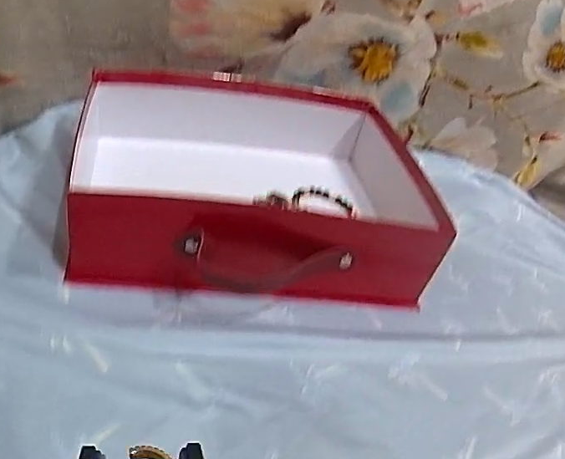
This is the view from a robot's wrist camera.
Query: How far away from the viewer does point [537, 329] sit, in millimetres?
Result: 520mm
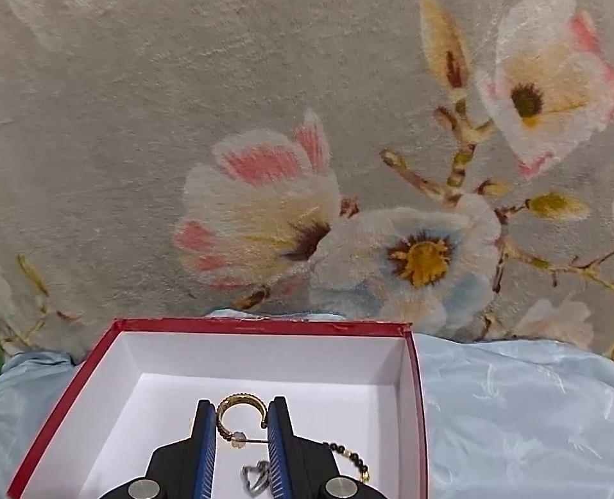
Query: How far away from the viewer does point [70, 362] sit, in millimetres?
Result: 510mm
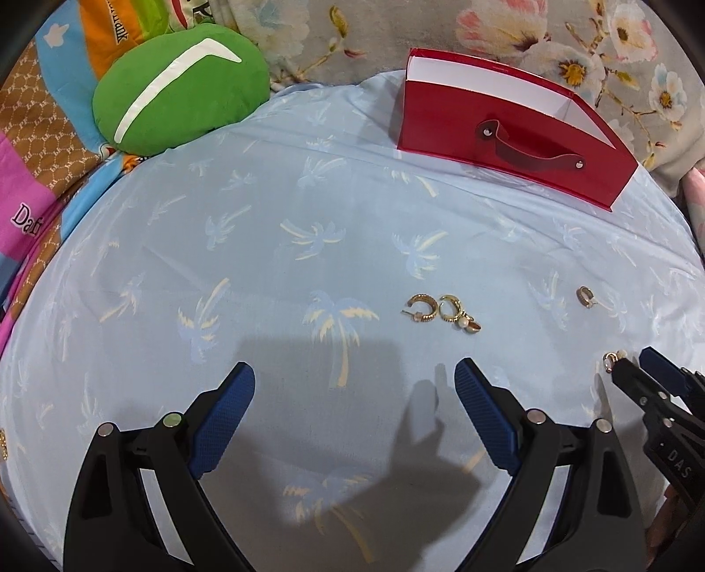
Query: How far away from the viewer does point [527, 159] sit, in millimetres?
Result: 216mm
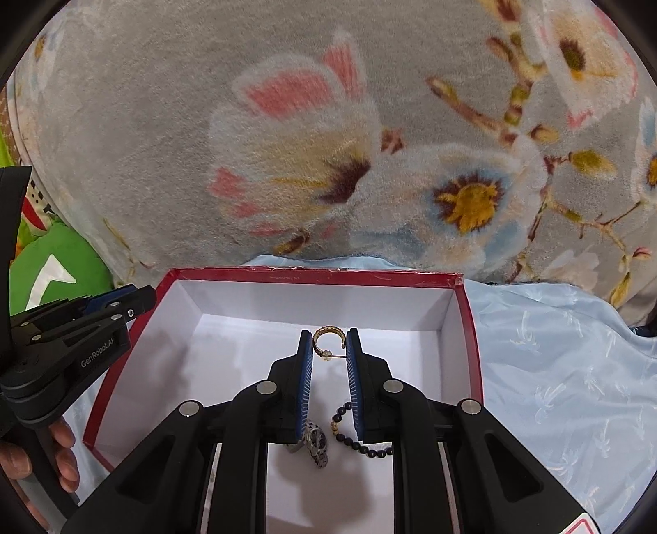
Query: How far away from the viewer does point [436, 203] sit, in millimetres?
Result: 218mm
